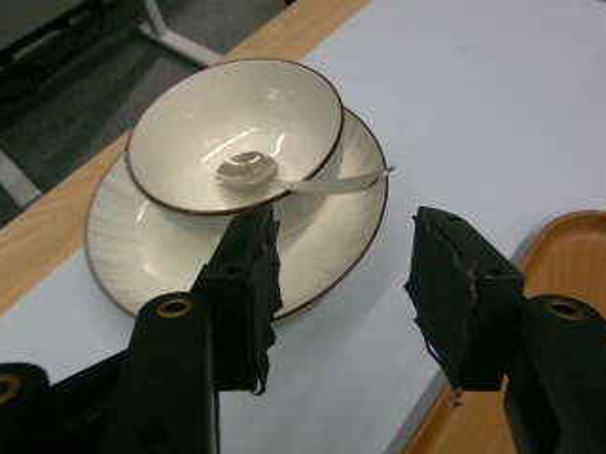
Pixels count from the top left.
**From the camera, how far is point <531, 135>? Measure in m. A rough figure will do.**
That's 0.27m.

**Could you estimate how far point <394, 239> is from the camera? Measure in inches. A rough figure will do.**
10in.

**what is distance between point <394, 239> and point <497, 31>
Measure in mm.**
Roughly 220mm.

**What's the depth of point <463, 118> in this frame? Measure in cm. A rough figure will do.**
Depth: 29cm.

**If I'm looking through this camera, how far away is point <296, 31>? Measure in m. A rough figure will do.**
Roughly 0.41m from the viewpoint.

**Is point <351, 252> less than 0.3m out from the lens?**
yes

